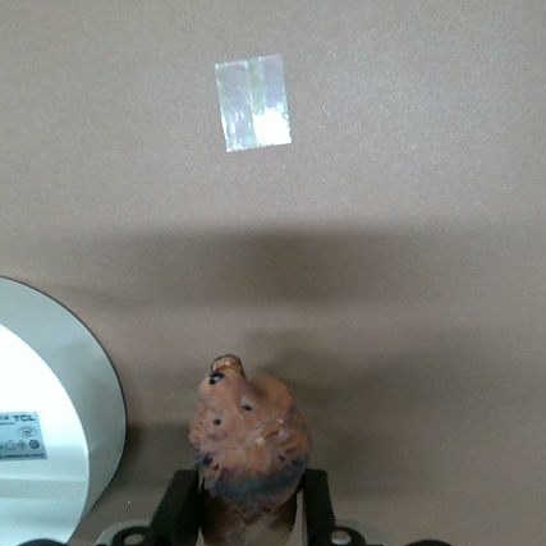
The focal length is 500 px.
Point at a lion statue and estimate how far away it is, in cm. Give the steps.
Pixel: (248, 467)
Endpoints: (201, 483), (298, 483)
Apparent span = 298 - 201 = 97 px
Real span ≈ 2.6 cm
Distance = focal length · real span / apparent span = 500 · 2.6 / 97 = 13.4 cm
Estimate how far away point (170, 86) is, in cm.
17.3
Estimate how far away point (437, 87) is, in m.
0.17
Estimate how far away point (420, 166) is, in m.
0.18
